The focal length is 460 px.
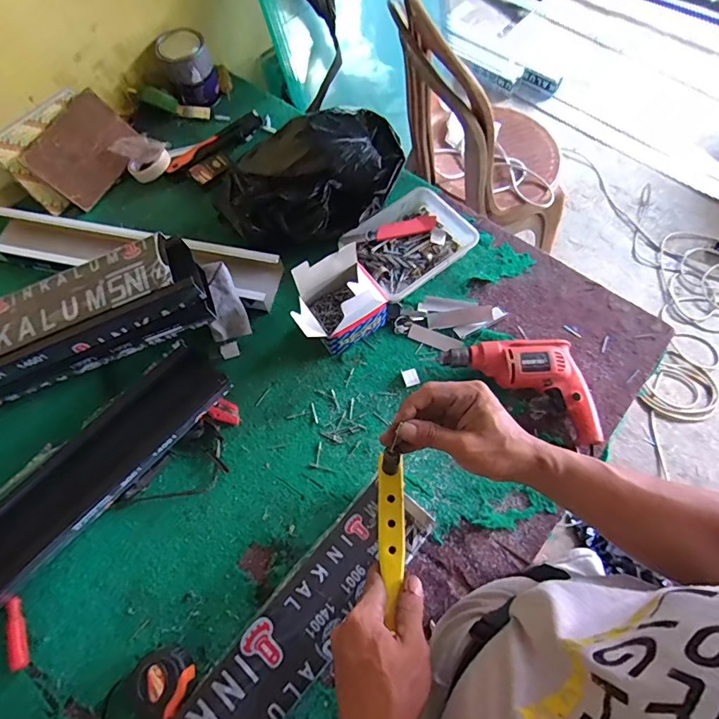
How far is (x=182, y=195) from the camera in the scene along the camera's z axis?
973 mm

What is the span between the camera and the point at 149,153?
975 millimetres

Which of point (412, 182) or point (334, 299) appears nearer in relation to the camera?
point (334, 299)

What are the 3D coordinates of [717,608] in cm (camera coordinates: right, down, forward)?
(18.0, 12.5, 23.0)

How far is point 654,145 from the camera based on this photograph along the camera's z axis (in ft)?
6.309

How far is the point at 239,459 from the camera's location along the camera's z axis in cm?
73.4

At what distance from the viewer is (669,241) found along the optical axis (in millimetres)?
1697

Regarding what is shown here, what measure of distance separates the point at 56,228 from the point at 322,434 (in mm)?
688

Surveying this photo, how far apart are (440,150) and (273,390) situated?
87.6 centimetres

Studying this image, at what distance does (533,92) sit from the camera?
2017mm

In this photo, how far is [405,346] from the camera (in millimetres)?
809

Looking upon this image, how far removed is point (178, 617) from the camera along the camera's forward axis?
0.644 m

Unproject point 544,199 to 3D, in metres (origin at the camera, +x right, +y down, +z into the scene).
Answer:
(0.475, -0.412, 1.176)

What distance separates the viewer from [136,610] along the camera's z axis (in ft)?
2.130

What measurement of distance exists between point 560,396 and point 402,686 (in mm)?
506

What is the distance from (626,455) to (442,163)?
99.7cm

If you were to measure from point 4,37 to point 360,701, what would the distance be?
3.827ft

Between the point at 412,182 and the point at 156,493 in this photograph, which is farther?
the point at 412,182

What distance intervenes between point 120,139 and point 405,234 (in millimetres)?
637

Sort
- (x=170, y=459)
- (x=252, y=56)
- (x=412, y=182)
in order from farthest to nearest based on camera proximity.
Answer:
(x=252, y=56), (x=412, y=182), (x=170, y=459)

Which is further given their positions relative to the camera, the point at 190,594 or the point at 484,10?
the point at 484,10

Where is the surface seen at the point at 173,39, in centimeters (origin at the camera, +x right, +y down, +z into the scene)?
(-40.3, -69.2, 99.0)

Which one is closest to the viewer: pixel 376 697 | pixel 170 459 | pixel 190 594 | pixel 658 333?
pixel 376 697
